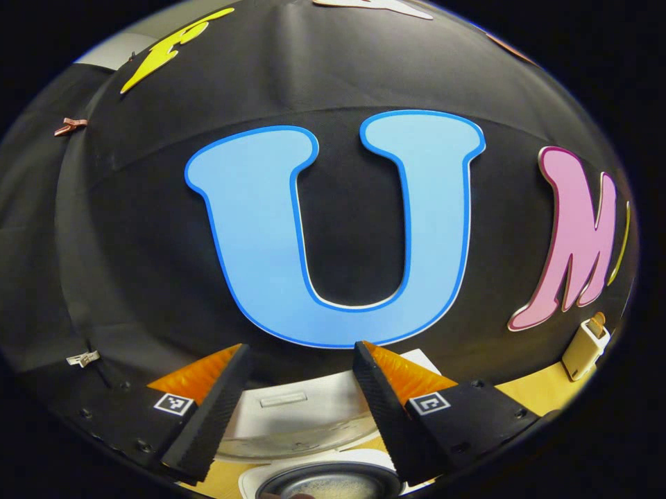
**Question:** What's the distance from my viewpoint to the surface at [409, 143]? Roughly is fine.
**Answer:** 0.19m

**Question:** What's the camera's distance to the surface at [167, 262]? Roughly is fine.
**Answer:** 0.28m

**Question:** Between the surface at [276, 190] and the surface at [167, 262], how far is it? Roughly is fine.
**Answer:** 0.23m

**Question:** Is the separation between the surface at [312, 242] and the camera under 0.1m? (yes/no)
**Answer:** no

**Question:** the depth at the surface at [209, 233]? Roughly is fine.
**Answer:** 0.25m

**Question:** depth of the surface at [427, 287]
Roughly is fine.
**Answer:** 0.24m

